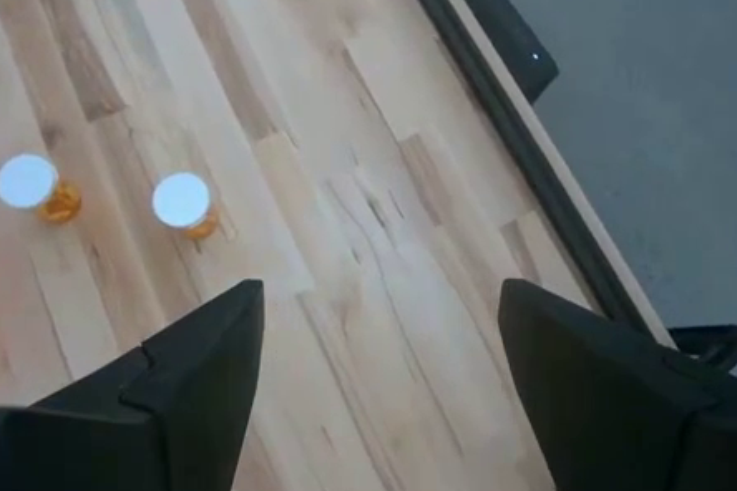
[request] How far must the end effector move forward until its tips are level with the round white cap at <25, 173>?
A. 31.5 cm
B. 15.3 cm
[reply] A
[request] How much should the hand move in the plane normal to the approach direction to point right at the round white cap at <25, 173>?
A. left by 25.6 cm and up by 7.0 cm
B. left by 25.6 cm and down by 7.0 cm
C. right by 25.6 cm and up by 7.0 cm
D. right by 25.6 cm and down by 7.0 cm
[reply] B
